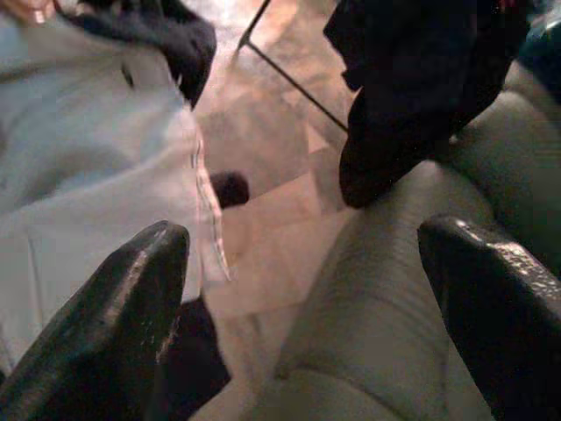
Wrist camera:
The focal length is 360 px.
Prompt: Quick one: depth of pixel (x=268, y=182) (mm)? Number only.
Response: 1023

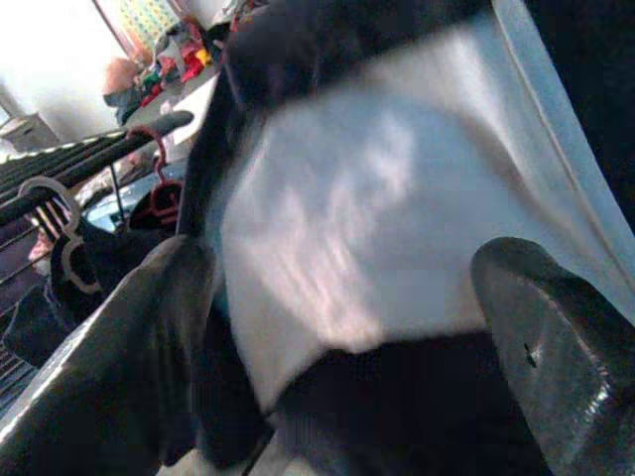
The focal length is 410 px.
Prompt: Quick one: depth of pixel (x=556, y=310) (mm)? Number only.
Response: 65

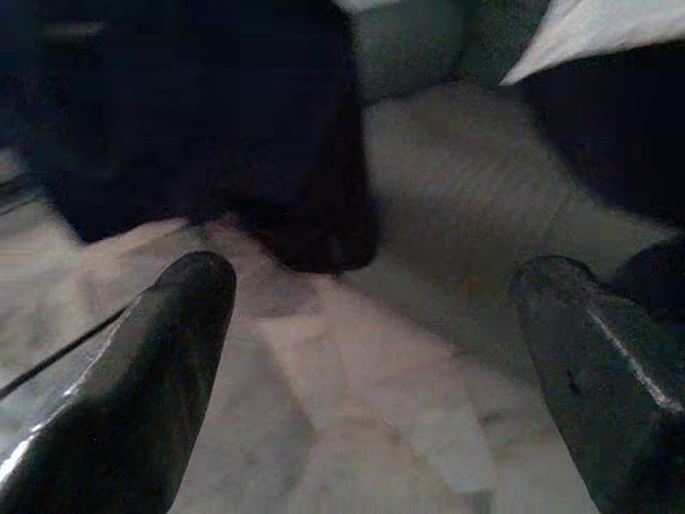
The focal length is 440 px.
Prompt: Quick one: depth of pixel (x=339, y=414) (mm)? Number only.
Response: 802

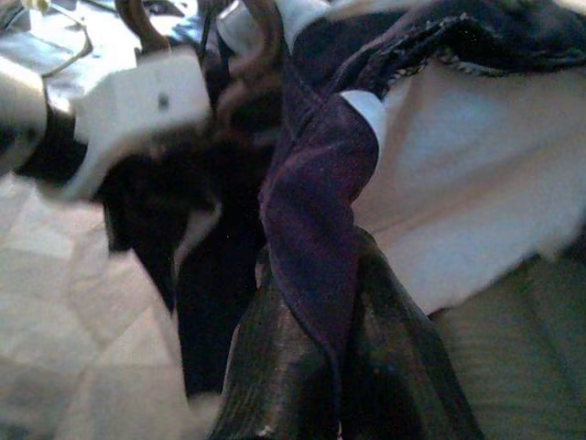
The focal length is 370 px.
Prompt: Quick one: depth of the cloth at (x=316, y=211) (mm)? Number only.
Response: 64

